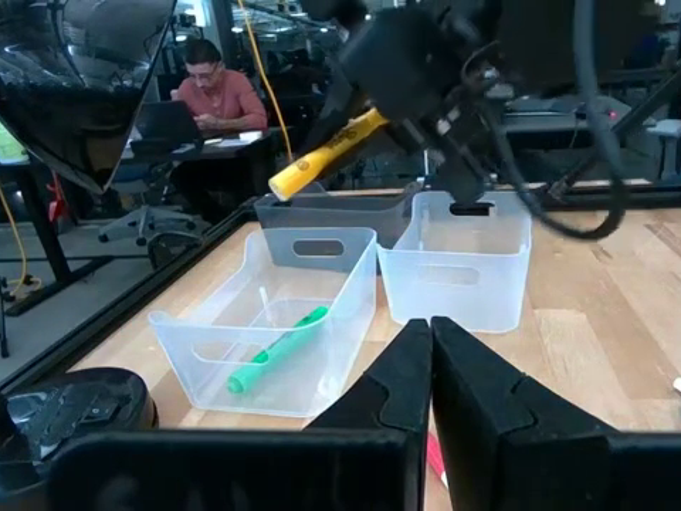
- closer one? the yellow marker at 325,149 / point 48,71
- Point 48,71.
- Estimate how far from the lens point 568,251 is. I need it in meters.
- 0.542 meters.
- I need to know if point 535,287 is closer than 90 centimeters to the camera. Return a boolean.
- True
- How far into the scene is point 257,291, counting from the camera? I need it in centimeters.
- 52.6 centimeters.
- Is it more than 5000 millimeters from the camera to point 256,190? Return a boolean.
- False
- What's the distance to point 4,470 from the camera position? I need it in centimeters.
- 28.8 centimeters.
